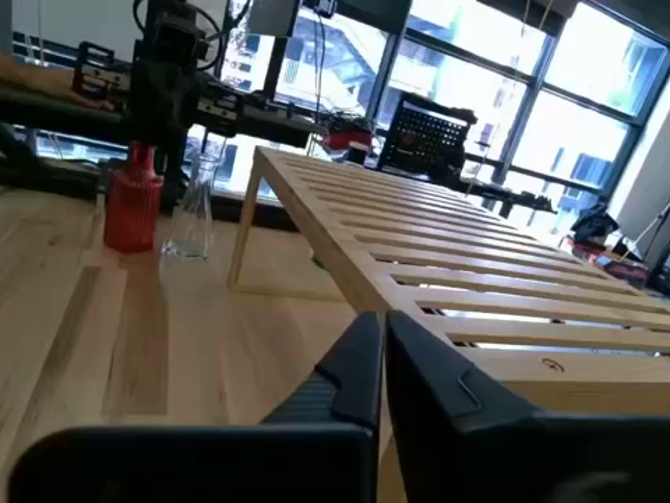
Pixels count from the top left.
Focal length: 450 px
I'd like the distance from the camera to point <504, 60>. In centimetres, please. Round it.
417
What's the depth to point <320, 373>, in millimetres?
72
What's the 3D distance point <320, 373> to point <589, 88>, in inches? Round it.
212
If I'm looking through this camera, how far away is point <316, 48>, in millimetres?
3684
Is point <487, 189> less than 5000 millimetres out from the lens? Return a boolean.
True
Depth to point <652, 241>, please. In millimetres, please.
4925
